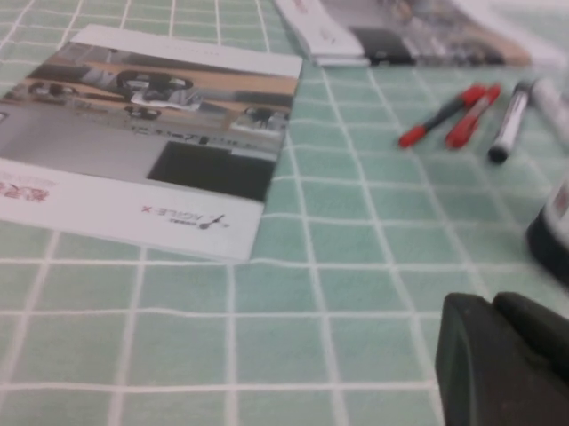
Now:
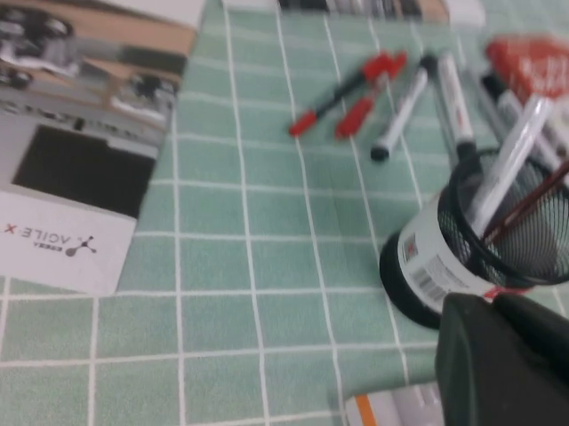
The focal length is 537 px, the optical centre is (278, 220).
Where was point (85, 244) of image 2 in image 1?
[217, 220]
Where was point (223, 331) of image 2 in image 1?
[366, 297]
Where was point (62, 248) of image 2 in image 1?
[196, 223]
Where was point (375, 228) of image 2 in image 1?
[513, 215]
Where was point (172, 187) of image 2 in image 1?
[294, 182]
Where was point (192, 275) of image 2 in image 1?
[324, 250]
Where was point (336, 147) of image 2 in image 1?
[449, 154]
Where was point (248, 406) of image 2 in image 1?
[409, 369]
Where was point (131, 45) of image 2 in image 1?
[243, 91]
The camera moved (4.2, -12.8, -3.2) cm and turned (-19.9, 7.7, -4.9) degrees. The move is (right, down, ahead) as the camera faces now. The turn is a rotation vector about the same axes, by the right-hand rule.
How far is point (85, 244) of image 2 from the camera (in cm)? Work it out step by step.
Same point in image 1: (217, 220)
Lens distortion: small
Without the rotation = (217, 220) rotated by (19.9, -7.7, 4.9) degrees = (144, 14)
Shift in y = 14 - 244 = -230 px
Pixels from centre = 14 - 220 = -206 px
Depth = (focal length * move down - pixels from centre * move ahead) / shift = (537 * (-12.8) - (-206) * (-3.2)) / (-230) = (-6873.6 - 659.2) / (-230) = -7532.8 / (-230) = 32.8 cm
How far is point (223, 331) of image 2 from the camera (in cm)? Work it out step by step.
Same point in image 1: (366, 297)
Lens distortion: small
Without the rotation = (366, 297) rotated by (19.9, -7.7, 4.9) degrees = (294, 113)
Shift in y = 113 - 331 = -218 px
Pixels from centre = 113 - 220 = -107 px
Depth = (focal length * move down - pixels from centre * move ahead) / shift = (537 * (-12.8) - (-107) * (-3.2)) / (-218) = (-6873.6 - 342.4) / (-218) = -7216 / (-218) = 33.1 cm
